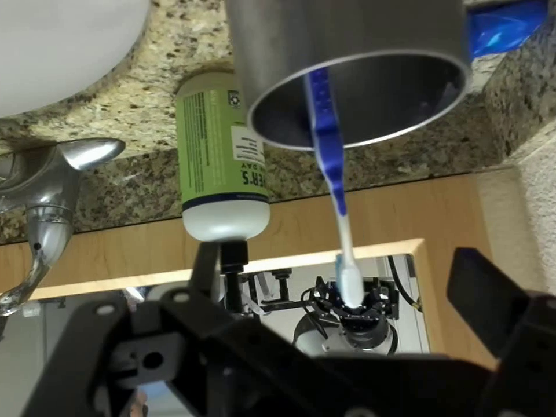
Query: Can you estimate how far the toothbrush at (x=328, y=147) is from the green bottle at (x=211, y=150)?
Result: 14.2 centimeters
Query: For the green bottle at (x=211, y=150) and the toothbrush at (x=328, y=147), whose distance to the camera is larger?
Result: the green bottle
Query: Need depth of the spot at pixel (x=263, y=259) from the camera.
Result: 44.1 centimeters
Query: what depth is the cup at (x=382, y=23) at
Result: 12.6 centimeters
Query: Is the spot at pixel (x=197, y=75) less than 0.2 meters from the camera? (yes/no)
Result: no
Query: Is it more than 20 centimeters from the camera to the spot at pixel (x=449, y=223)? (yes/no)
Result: yes
